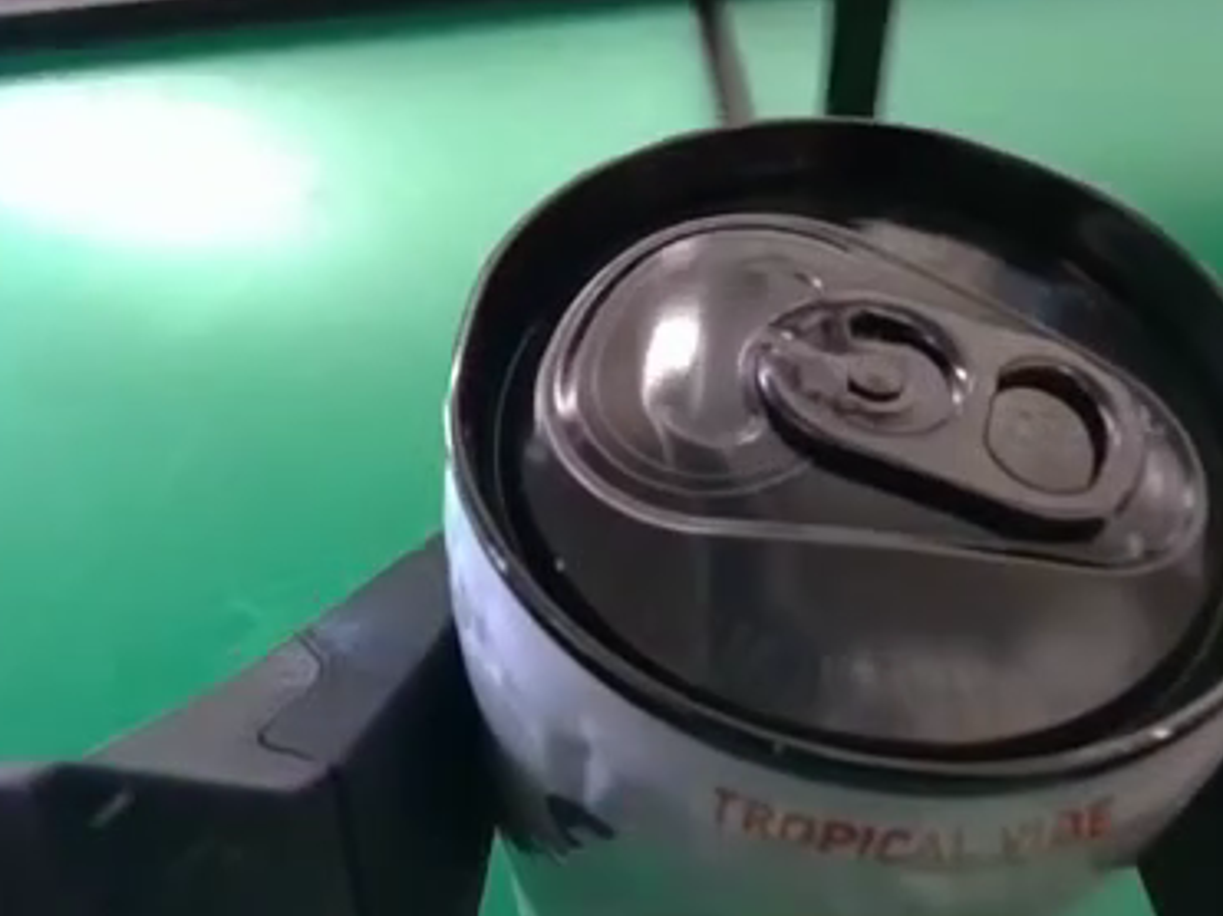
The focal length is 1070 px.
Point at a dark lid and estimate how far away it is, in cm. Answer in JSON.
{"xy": [868, 495], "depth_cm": 7.5}
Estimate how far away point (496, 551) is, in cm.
6.8
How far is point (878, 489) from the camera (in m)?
0.075
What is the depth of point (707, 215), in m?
0.095
